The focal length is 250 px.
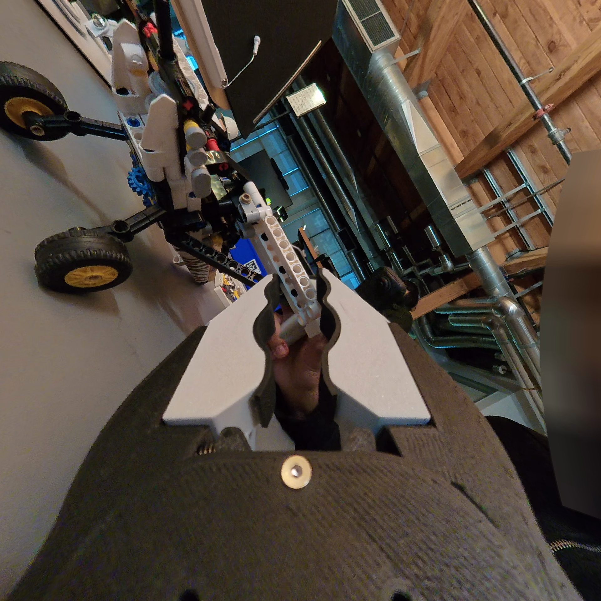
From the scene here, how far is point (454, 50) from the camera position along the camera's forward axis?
263.5 cm

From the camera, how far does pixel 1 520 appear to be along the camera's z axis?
0.061 metres

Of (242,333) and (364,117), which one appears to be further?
(364,117)

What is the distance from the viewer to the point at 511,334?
7.934 ft

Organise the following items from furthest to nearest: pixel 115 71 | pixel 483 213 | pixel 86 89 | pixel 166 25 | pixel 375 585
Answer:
pixel 483 213 > pixel 86 89 > pixel 115 71 > pixel 166 25 > pixel 375 585

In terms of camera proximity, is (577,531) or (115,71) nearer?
(115,71)

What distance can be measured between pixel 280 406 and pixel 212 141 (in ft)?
0.873

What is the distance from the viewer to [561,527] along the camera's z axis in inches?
8.58

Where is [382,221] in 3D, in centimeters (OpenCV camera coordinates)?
(160.3, -154.2, 492.0)

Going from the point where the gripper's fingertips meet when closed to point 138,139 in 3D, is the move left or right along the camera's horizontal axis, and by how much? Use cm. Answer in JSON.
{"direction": "left", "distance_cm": 7.7}

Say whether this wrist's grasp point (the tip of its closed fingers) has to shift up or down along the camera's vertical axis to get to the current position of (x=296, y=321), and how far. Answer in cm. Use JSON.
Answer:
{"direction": "down", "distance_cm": 3.3}

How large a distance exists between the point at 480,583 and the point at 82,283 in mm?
146

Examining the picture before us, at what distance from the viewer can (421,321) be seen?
4185mm

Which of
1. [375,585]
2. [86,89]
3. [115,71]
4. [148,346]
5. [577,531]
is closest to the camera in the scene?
[375,585]

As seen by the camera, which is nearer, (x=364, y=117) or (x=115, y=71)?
(x=115, y=71)

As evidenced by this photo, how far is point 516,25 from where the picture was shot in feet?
6.878

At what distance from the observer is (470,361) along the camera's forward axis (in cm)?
379.9

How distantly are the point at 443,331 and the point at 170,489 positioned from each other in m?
4.693

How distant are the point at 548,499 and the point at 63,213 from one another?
0.438m

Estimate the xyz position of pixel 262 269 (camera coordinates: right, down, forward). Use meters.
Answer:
(-0.086, -0.071, 0.573)

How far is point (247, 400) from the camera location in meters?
0.068

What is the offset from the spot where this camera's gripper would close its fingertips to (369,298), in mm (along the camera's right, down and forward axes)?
(85, 12, 158)

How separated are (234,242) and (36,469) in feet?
0.489

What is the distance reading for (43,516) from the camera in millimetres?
68

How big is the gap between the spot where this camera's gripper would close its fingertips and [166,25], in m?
0.114

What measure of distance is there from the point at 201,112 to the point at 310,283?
0.314ft

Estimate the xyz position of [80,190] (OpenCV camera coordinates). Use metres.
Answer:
(-0.137, -0.069, 0.157)
